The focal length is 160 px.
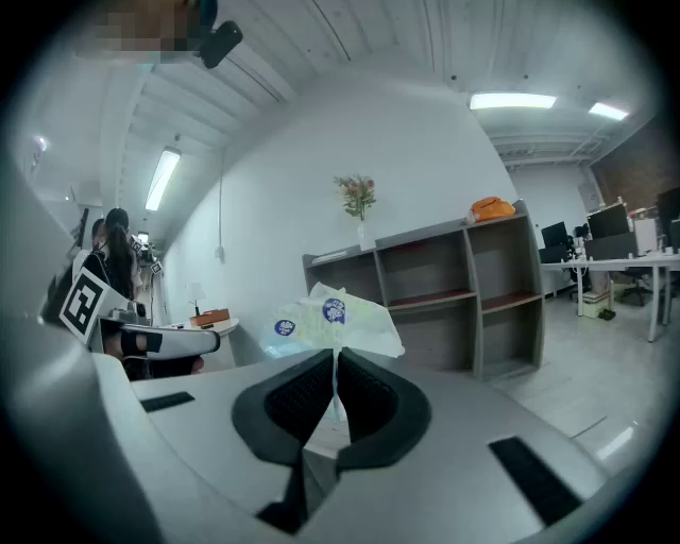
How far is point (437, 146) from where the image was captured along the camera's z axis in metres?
0.568

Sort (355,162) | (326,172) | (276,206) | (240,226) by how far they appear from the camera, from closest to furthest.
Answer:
(355,162) → (326,172) → (276,206) → (240,226)

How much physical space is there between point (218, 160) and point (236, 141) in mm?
397

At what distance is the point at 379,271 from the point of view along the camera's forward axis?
0.556m

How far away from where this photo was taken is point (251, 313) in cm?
107.2

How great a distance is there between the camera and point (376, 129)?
685mm

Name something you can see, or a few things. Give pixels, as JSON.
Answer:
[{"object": "pack", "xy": [335, 320]}]

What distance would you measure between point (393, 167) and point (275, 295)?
0.965m

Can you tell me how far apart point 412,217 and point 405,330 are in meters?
0.487

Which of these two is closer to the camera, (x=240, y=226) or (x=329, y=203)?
(x=329, y=203)

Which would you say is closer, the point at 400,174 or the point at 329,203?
the point at 400,174

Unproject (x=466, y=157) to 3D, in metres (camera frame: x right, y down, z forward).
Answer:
(0.565, -0.502, 0.517)

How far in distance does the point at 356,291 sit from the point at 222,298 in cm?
126.9

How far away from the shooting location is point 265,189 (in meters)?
1.024

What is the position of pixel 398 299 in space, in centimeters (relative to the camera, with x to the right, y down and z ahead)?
(24.8, 12.1, 65.0)

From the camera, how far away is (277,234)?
953 millimetres

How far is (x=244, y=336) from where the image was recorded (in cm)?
112.1

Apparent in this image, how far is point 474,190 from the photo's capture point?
51.5cm
